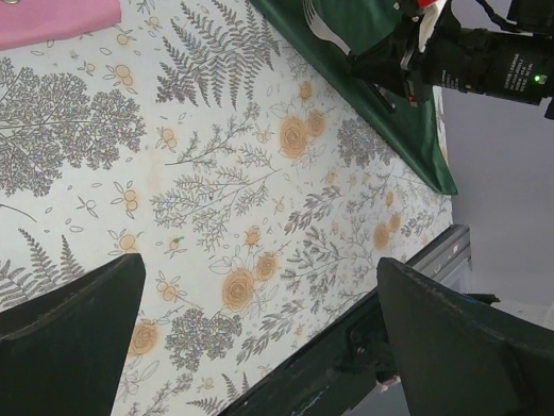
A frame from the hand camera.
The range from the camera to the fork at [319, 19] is 18 inches.
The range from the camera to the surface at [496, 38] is 15 inches.
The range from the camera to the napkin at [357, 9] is 20 inches.
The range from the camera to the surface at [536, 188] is 27 inches.
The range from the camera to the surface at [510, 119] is 27 inches.
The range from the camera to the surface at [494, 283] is 32 inches.
